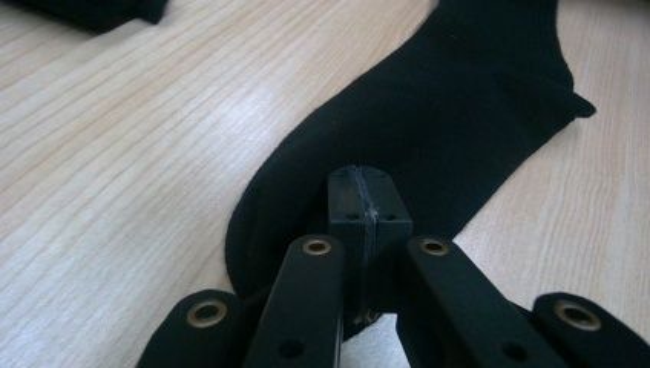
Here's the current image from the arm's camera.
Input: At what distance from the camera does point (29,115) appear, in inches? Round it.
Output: 4 in.
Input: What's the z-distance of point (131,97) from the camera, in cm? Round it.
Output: 12 cm.
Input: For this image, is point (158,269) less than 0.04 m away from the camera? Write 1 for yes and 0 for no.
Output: 0
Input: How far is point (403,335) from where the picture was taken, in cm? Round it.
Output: 8 cm.
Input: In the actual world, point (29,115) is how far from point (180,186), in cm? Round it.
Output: 5 cm.
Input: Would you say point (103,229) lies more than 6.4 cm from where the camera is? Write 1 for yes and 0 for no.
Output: 1
